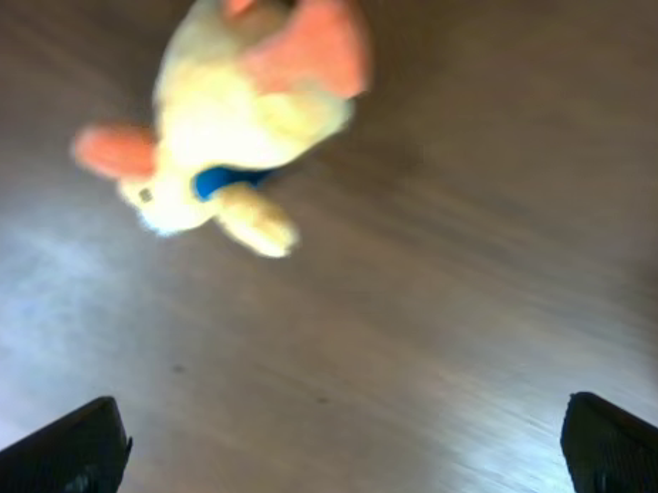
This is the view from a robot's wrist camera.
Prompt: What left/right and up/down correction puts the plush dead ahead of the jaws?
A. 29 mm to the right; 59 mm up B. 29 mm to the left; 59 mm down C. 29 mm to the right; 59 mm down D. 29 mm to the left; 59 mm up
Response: D. 29 mm to the left; 59 mm up

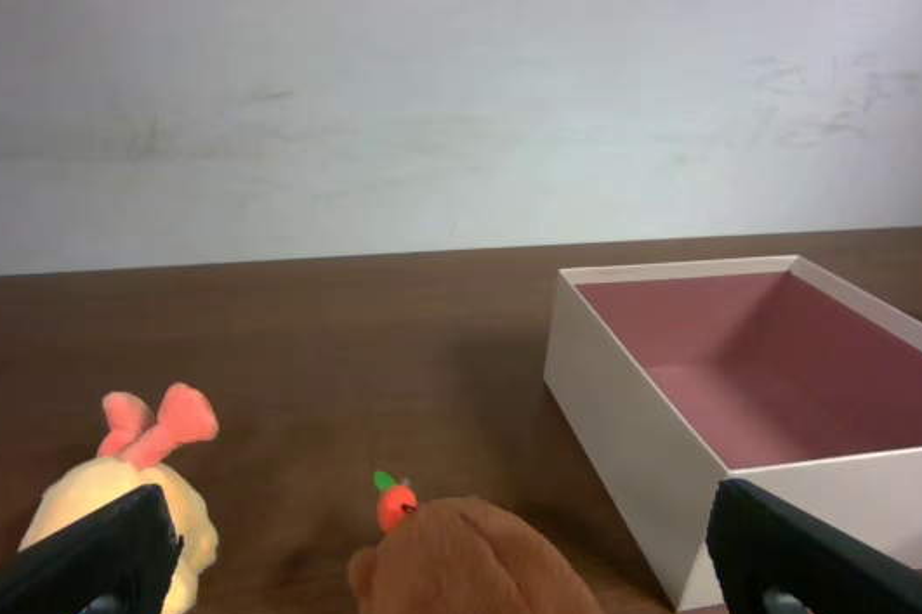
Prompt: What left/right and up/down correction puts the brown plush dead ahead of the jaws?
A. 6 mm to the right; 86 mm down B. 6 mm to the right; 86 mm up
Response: A. 6 mm to the right; 86 mm down

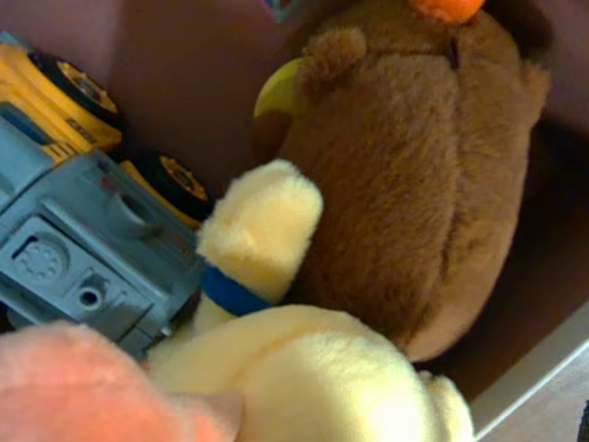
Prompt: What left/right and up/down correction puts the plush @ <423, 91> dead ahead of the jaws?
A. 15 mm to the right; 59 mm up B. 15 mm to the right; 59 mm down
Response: A. 15 mm to the right; 59 mm up

